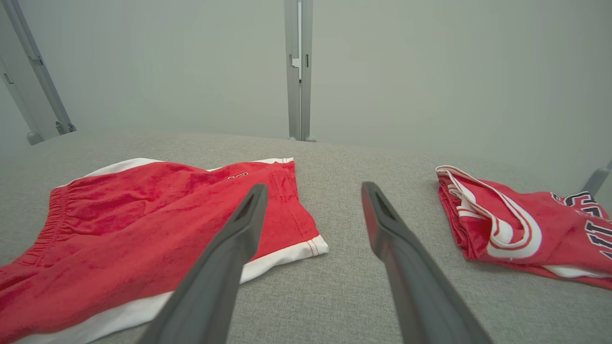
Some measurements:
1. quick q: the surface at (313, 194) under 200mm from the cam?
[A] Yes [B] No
B
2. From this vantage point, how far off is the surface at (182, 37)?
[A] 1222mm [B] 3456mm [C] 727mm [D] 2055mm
C
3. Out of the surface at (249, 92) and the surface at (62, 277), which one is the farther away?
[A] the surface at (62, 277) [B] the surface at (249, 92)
B
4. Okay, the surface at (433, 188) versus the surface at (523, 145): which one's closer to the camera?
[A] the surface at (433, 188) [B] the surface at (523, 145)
A
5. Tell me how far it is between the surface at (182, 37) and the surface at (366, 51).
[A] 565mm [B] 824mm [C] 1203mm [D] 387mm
A
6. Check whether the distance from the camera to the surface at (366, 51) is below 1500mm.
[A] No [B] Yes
B
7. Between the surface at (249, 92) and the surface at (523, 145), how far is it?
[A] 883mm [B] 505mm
A
